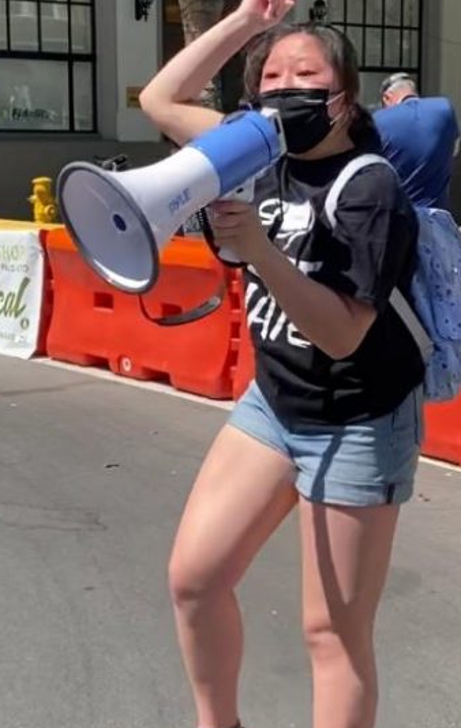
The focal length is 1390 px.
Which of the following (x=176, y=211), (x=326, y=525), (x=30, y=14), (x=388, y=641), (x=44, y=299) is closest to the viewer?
(x=176, y=211)

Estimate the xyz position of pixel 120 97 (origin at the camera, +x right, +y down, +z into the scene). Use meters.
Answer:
(-1.61, -3.92, 20.48)

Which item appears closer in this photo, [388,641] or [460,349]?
[460,349]

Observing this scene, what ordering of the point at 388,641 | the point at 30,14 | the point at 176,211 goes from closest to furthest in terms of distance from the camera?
the point at 176,211, the point at 388,641, the point at 30,14

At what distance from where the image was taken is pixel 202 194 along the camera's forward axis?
247cm

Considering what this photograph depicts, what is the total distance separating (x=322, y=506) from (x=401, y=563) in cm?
270

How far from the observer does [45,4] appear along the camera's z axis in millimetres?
19920

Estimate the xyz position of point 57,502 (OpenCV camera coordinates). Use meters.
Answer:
(-0.79, 0.63, 6.37)

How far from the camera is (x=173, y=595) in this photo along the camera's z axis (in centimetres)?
316

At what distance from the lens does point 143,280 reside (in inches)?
100

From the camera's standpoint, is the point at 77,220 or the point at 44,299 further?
the point at 44,299

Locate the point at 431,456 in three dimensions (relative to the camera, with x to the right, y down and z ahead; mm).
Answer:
(1068, 489, 7349)

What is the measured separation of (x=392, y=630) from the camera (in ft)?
15.7

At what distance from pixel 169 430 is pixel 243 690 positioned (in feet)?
12.1

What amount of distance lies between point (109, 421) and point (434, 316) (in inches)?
207

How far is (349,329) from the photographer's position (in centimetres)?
273

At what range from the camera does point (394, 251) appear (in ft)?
9.08

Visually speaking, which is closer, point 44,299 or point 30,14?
point 44,299

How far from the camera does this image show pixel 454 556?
5.65m

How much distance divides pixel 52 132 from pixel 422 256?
17.8 m

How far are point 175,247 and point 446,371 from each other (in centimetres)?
609

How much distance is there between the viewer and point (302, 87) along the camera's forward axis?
2.83 meters

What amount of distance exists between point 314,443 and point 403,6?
71.7 ft
